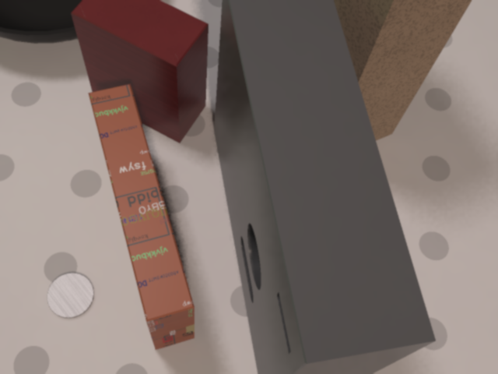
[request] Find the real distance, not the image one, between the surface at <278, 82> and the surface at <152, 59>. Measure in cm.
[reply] 9.9
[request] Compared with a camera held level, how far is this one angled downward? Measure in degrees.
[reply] 65
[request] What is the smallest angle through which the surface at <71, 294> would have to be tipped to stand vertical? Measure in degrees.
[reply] 90
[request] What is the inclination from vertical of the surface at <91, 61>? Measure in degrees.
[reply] 0
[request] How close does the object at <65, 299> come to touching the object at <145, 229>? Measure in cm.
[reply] 2.5
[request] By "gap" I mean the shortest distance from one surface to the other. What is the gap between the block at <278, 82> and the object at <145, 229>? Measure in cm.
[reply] 3.2
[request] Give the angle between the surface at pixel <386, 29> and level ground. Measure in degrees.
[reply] 90
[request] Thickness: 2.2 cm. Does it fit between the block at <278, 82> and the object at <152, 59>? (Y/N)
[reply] N
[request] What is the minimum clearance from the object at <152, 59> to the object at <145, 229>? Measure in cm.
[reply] 1.6
